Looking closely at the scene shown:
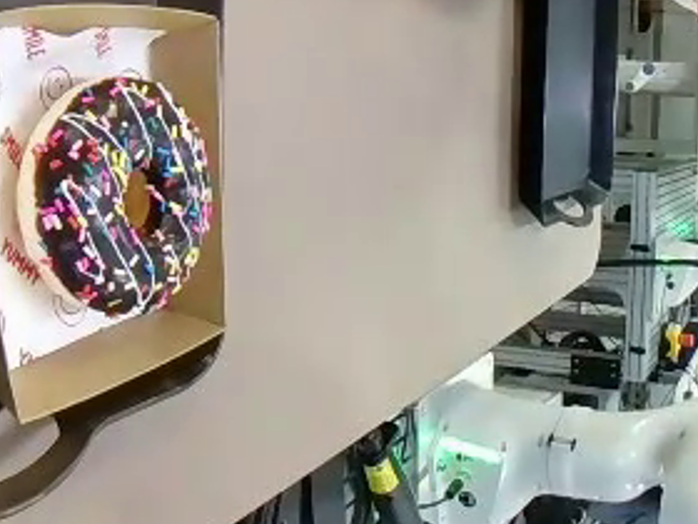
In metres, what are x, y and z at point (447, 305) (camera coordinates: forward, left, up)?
(0.729, -0.079, -0.035)

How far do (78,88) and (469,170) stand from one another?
1.497ft

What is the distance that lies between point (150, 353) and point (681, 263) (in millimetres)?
2342

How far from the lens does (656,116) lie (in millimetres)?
3165

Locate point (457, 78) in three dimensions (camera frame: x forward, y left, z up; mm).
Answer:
(702, -84, 146)

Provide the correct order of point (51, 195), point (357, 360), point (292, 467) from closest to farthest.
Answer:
point (51, 195), point (292, 467), point (357, 360)

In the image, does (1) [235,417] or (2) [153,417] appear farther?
(1) [235,417]

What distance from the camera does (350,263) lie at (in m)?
0.58

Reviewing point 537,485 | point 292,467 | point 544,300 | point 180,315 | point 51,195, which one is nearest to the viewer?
point 51,195

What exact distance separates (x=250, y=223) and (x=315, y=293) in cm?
8.2

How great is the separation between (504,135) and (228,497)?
0.46 metres

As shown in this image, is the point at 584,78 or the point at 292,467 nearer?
the point at 292,467

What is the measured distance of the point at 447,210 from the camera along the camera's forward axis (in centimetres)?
71.3

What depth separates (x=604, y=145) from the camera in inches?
43.08

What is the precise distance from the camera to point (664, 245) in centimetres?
267.6

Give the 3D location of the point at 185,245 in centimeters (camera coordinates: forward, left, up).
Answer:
(37.1, 6.8, 0.7)

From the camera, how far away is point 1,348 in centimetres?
29.8

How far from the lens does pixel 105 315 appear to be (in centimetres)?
37.5

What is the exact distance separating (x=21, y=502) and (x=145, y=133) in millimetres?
146

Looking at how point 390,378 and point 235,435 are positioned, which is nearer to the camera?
point 235,435

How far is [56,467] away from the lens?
32.7 cm

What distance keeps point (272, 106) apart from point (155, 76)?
0.361ft

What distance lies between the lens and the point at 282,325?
1.713 ft
